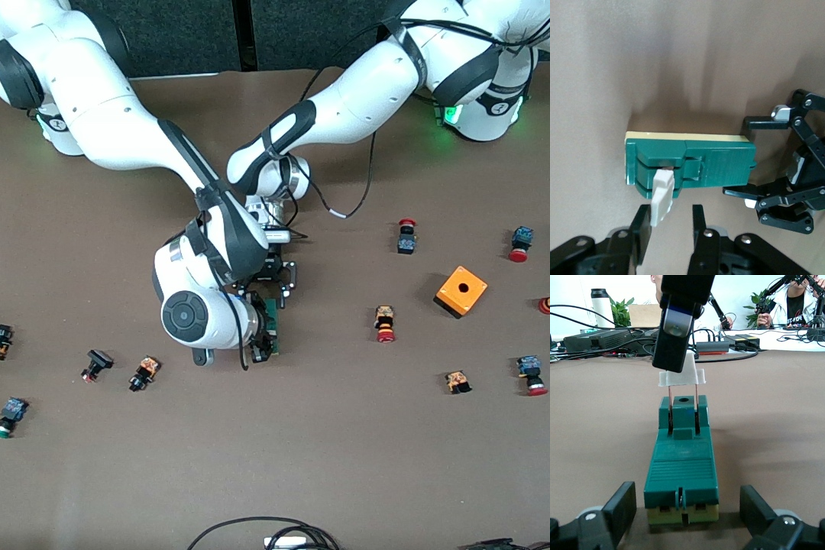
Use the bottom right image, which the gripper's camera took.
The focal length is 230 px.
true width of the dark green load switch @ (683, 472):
4.3 centimetres
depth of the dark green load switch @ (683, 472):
14.0 centimetres
